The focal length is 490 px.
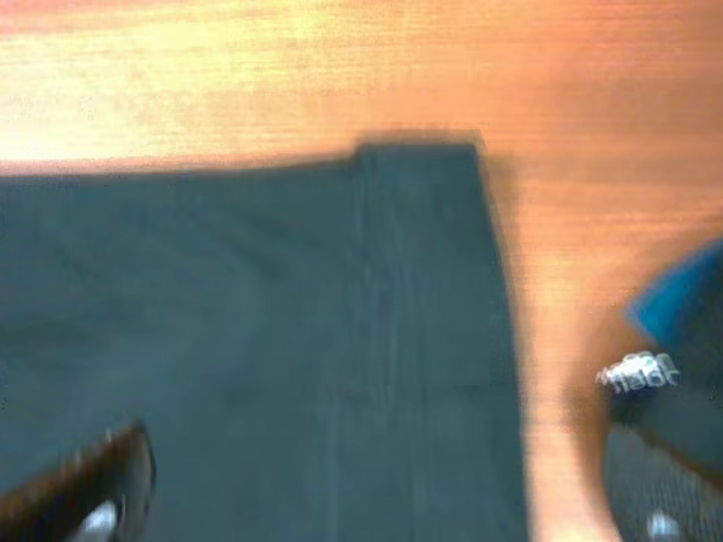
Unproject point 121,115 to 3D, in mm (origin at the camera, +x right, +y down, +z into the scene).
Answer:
(-122, -80, 255)

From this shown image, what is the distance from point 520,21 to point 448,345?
0.17 metres

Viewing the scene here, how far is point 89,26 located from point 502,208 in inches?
9.43

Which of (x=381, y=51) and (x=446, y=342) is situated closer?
(x=446, y=342)

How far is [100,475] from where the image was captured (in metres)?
0.08

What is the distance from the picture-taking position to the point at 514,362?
8.28 inches

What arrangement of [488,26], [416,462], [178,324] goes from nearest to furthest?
[416,462], [178,324], [488,26]

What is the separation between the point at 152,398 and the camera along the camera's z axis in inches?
8.50

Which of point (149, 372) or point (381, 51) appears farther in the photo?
point (381, 51)

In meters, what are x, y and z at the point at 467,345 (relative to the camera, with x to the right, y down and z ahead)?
(0.047, 0.033, 0.213)

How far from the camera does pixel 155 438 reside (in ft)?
0.69

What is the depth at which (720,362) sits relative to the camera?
0.19 metres

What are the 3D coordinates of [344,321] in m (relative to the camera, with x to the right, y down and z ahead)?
(-0.007, 0.022, 0.219)

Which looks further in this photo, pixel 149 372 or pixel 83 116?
pixel 83 116

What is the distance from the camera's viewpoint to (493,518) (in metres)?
0.19

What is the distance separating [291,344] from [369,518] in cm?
7.9

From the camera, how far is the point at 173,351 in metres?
0.22

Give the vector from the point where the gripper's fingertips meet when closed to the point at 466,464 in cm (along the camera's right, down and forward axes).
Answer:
(3.9, 4.6, 10.6)

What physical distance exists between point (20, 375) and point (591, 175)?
0.28 m

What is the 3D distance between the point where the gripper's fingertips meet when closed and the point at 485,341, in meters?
0.13

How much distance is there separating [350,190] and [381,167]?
0.063ft

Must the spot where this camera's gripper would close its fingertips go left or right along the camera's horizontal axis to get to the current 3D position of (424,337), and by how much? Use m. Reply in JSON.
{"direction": "right", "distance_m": 0.023}

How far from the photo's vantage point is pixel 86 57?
265 mm

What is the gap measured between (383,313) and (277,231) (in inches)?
2.50

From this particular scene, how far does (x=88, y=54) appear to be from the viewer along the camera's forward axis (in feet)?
0.87

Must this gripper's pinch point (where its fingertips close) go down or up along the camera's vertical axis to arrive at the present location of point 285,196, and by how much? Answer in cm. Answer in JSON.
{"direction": "up", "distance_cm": 7.0}

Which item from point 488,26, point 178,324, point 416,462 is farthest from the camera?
point 488,26
